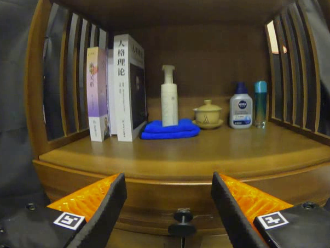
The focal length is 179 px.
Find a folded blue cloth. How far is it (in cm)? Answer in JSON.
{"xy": [169, 129], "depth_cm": 40.0}
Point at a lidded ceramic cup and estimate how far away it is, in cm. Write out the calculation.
Pixel: (208, 113)
Opposite edges: (194, 114), (221, 114)
Size in the image = 221 - 194 = 27 px
Actual size ≈ 7.1 cm
Distance from the camera = focal length · actual size / size in the image = 179 · 7.1 / 27 = 47.1 cm
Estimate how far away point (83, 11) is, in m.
0.352
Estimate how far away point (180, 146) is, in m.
0.335
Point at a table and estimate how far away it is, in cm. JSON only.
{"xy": [195, 156], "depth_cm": 28.6}
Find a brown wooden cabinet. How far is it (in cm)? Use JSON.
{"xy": [190, 65], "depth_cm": 54.3}
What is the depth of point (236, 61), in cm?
52.5
